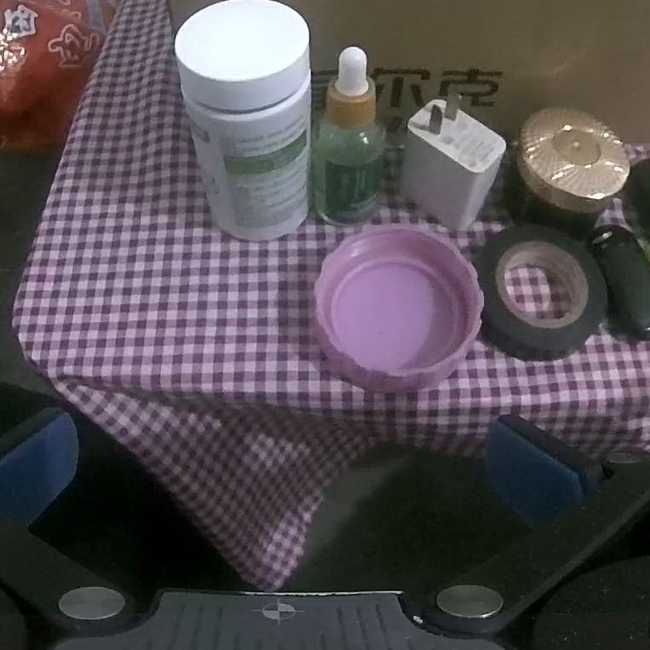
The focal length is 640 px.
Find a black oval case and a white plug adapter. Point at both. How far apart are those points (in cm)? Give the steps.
Black oval case: at (629, 280), depth ≈ 26.4 cm
White plug adapter: at (452, 163), depth ≈ 26.5 cm
Gap across the image ≈ 9.9 cm
Depth gap = 26.5 - 26.4 = 0.1 cm
Straight-line distance = sqrt(gap across the image^2 + depth gap^2) = sqrt(9.9^2 + 0.1^2) = 9.9 cm
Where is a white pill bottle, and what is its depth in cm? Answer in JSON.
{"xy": [248, 117], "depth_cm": 23.1}
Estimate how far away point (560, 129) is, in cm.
27.2
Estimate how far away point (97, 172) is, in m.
0.33
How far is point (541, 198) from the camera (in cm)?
27.1
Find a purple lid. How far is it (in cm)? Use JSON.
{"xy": [397, 308], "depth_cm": 27.4}
